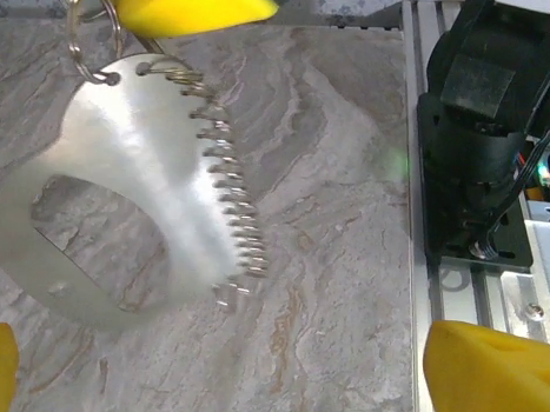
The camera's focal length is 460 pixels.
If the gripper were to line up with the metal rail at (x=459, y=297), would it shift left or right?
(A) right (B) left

A

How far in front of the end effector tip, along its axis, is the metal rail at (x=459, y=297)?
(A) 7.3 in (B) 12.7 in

A

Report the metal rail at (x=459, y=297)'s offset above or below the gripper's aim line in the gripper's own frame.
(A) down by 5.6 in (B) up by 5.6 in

A

